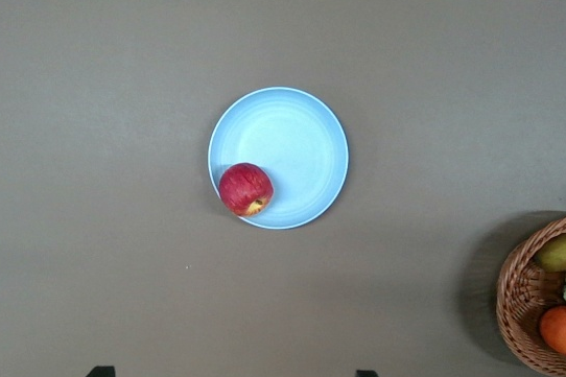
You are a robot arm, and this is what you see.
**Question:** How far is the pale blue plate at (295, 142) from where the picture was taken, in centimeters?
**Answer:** 59.1 cm

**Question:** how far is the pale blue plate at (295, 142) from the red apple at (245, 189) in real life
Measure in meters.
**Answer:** 0.114 m

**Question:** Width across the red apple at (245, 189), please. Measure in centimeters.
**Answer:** 7.1 cm

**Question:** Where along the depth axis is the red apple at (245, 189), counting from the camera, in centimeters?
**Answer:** 54.1 cm

